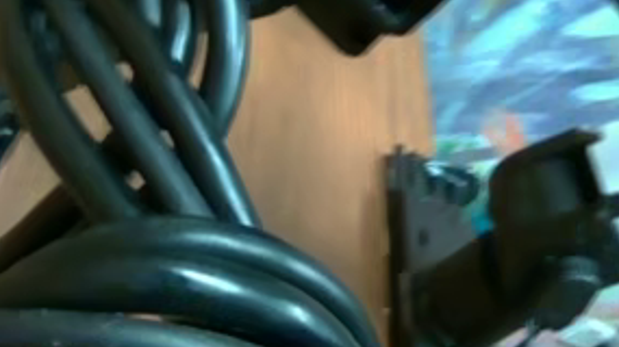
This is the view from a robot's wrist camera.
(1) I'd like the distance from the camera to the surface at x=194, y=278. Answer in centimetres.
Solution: Its depth is about 6.4cm.
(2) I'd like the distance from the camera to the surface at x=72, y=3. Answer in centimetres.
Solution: Its depth is about 8.8cm.
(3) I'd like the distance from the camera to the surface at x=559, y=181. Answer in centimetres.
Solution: Its depth is about 36.4cm.
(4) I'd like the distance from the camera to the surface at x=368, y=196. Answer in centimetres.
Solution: Its depth is about 53.0cm.
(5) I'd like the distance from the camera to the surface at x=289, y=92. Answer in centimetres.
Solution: Its depth is about 54.7cm.
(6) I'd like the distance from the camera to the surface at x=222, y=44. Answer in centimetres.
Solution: Its depth is about 8.2cm.
